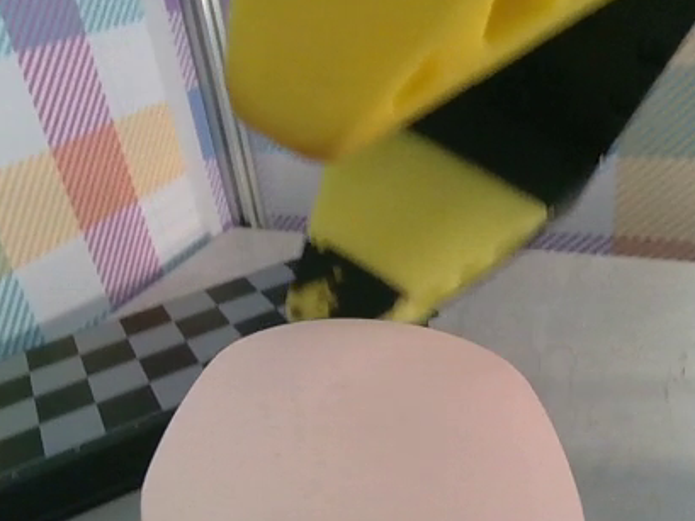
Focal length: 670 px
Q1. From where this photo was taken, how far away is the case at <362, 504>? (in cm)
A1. Somewhere near 5.2 cm.

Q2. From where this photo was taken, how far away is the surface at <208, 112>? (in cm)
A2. Somewhere near 86.2 cm.

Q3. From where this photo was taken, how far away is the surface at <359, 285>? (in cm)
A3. Somewhere near 14.6 cm.

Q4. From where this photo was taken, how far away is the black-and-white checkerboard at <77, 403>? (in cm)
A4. Somewhere near 47.6 cm.

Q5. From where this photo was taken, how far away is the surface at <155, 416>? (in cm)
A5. Somewhere near 45.0 cm.

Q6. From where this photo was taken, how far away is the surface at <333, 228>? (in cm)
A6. Somewhere near 15.0 cm.

